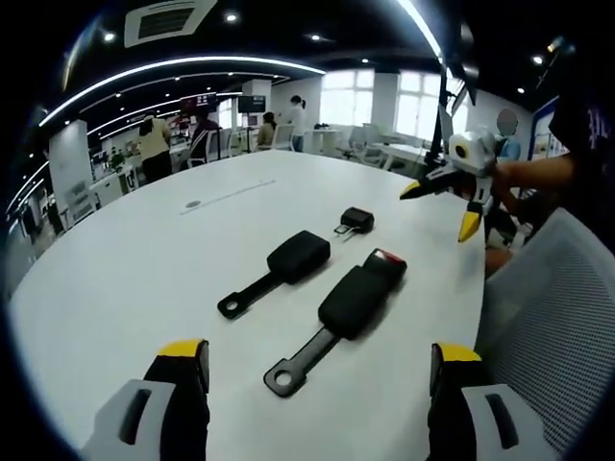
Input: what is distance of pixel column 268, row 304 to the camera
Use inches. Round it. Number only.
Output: 9
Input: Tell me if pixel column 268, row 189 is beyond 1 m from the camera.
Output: no
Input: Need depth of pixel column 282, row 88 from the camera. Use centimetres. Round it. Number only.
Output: 486
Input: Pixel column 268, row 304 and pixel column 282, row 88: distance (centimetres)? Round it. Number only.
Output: 679
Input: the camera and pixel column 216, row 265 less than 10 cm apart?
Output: no
